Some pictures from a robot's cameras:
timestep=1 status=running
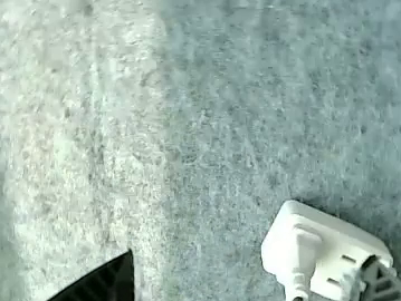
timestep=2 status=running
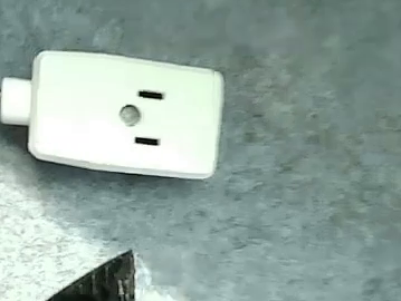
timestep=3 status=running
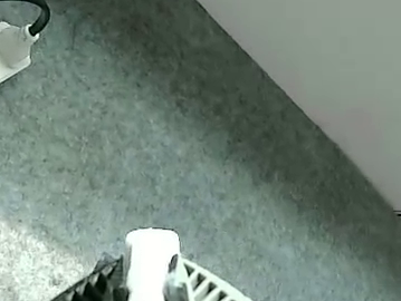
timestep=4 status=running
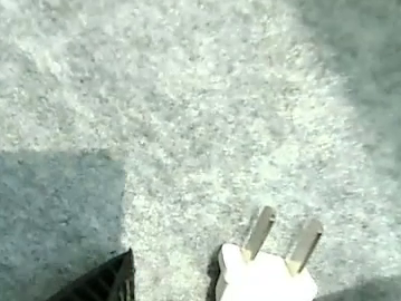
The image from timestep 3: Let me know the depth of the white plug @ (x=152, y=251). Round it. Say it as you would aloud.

Thirteen centimetres

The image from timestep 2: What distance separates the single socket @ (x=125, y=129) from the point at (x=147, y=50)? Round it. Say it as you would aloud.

Three centimetres

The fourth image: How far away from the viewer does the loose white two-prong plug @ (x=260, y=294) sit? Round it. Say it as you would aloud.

Thirteen centimetres

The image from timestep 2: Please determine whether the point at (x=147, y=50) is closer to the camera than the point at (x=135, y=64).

No

